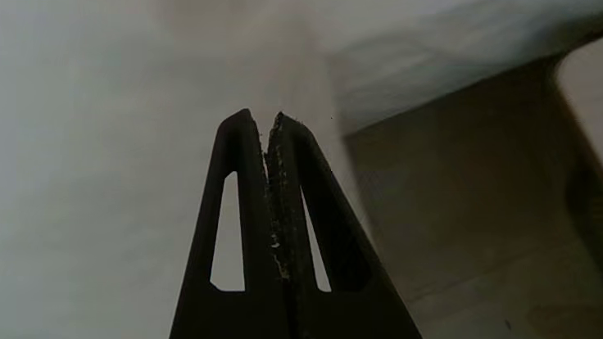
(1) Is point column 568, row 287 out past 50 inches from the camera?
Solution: no
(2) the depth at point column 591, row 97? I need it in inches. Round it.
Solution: Maybe 13 inches.
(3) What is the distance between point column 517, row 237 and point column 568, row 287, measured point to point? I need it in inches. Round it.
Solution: About 4 inches.
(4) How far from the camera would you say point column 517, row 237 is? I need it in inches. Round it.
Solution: It's about 33 inches away.
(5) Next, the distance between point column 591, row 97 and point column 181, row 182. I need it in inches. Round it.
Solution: My estimate is 10 inches.
